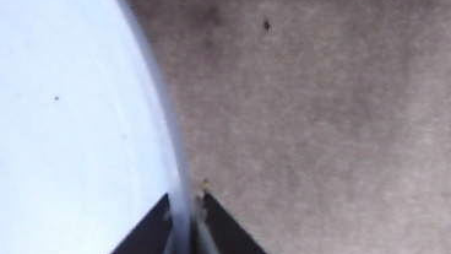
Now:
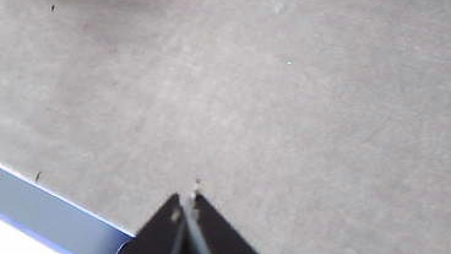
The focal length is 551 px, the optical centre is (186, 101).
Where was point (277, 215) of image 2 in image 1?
out of view
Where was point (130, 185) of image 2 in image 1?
out of view
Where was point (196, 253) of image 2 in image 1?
on the gripper
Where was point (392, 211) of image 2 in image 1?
out of view
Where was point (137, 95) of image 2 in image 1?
out of view
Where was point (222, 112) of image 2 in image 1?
out of view
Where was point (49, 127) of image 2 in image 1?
out of view
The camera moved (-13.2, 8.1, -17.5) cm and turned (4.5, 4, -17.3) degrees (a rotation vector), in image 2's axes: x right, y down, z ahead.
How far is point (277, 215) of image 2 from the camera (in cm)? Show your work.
Match in image 1: out of view, so can't triangulate
Depth by eye ≈ 40.5 cm
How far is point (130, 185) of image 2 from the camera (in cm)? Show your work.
Match in image 1: out of view, so can't triangulate
Depth by eye ≈ 45.0 cm
